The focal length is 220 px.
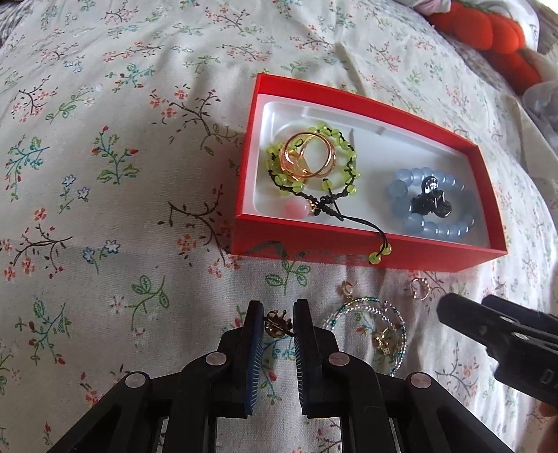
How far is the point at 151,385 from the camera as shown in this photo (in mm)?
62

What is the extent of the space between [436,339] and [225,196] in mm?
179

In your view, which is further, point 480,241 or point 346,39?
point 346,39

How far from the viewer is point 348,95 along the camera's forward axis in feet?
0.469

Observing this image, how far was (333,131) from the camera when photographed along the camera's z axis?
0.492 ft

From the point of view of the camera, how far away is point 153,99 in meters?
0.167

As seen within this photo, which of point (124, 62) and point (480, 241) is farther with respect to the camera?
point (124, 62)

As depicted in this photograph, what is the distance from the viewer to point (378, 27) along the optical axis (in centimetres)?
28.9

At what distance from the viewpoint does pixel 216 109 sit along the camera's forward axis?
0.579 feet

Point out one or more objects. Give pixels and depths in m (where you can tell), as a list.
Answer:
- orange plush (495, 36)
- blue bead bracelet (420, 224)
- clear beaded hoop (367, 317)
- small ring (420, 289)
- red box (352, 244): 0.122 m
- green bead bracelet (347, 167)

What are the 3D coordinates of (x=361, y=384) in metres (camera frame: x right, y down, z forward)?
(0.023, 0.044, 0.061)

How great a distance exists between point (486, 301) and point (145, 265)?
9.49 inches

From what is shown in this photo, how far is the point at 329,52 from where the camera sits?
276 mm

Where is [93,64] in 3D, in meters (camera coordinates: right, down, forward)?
(-0.177, -0.156, 0.166)

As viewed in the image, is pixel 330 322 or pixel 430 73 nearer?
pixel 330 322

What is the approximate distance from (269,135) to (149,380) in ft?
0.424

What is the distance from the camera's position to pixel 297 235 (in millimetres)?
115

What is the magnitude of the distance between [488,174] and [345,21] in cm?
29.0
